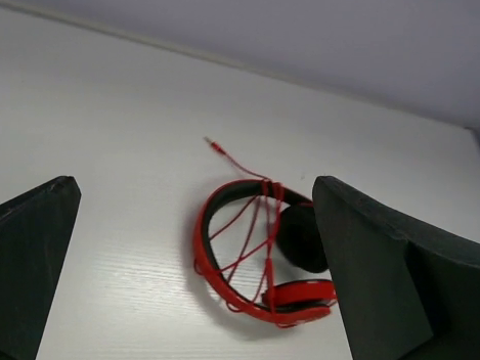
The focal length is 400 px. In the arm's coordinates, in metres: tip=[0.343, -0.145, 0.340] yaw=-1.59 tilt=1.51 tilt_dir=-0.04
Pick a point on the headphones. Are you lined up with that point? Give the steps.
Headphones: at (294, 303)
Where the gripper would land, going straight down: (85, 332)
Offset right in the picture ≈ 0.206 m
Offset up in the picture ≈ 0.030 m
Picture right, in the arm's axes = (cos(yaw), sin(yaw)) = (cos(-1.59), sin(-1.59)) = (-0.019, -1.000)
Picture up, in the arm's axes = (-sin(yaw), cos(yaw)) = (1.000, -0.019)
Move = offset right × picture right + offset up × picture up = 0.206 × (-0.019, -1.000) + 0.030 × (1.000, -0.019) = (0.026, -0.207) m
New position = tip + move = (0.343, -0.145) + (0.026, -0.207) = (0.369, -0.352) m
Length of the move = √(0.026² + (-0.207)²) = 0.209 m
Lined up (within 0.02 m)? 0.209 ≥ 0.02, so no
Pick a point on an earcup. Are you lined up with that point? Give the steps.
Earcup: at (299, 236)
Where the gripper would land, going straight down: (85, 332)
Offset right in the picture ≈ 0.241 m
Offset up in the picture ≈ 0.119 m
Picture right, in the arm's axes = (cos(yaw), sin(yaw)) = (cos(-1.59), sin(-1.59)) = (-0.019, -1.000)
Picture up, in the arm's axes = (-sin(yaw), cos(yaw)) = (1.000, -0.019)
Move = offset right × picture right + offset up × picture up = 0.241 × (-0.019, -1.000) + 0.119 × (1.000, -0.019) = (0.114, -0.243) m
New position = tip + move = (0.343, -0.145) + (0.114, -0.243) = (0.457, -0.388) m
Length of the move = √(0.114² + (-0.243)²) = 0.268 m
Lined up (within 0.02 m)? 0.268 ≥ 0.02, so no
